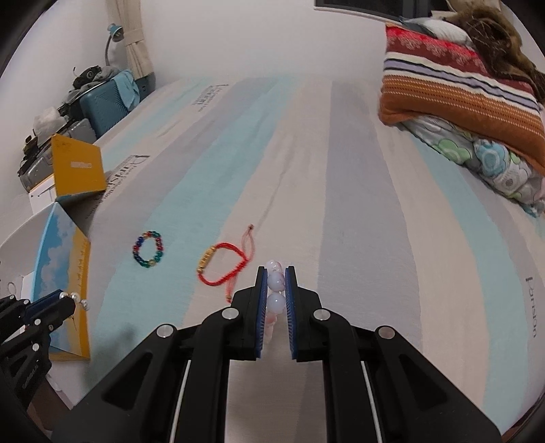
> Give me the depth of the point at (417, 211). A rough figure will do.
33 centimetres
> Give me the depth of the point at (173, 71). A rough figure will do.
88 centimetres
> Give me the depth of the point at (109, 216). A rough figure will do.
33 centimetres
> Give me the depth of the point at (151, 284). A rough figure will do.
25 centimetres
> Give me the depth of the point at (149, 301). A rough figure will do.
23 centimetres
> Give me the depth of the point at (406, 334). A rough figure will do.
20 centimetres
